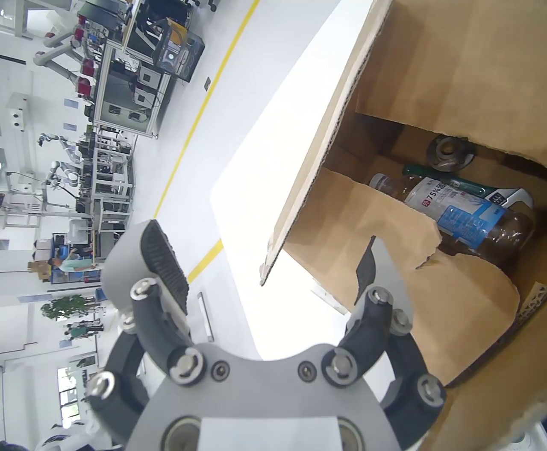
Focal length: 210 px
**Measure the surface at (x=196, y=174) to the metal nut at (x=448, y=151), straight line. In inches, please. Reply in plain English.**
Straight-line distance, the surface at (x=196, y=174) to the metal nut at (x=448, y=151): 89.9 inches.

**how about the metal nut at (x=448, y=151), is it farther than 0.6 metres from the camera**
No.

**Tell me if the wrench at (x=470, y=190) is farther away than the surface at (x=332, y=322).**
No.

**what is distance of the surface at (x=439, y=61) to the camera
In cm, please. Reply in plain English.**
The surface at (x=439, y=61) sits 17.7 centimetres from the camera.

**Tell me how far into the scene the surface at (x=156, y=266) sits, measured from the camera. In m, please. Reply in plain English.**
In camera coordinates, the surface at (x=156, y=266) has a depth of 0.097 metres.

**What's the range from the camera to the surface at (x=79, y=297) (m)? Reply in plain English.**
From the lens, the surface at (x=79, y=297) is about 5.164 metres away.

